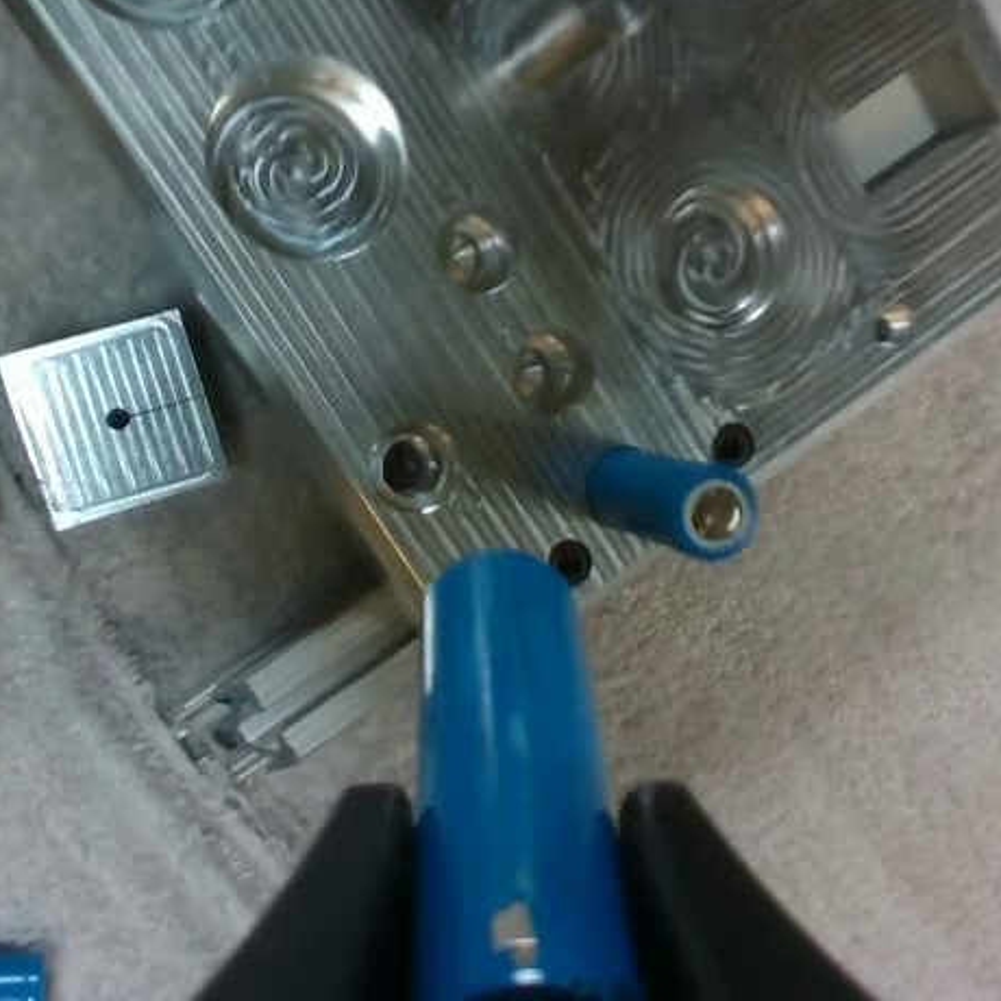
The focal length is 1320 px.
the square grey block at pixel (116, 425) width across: 39 mm
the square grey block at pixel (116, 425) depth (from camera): 292 mm
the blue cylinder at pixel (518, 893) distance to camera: 92 mm
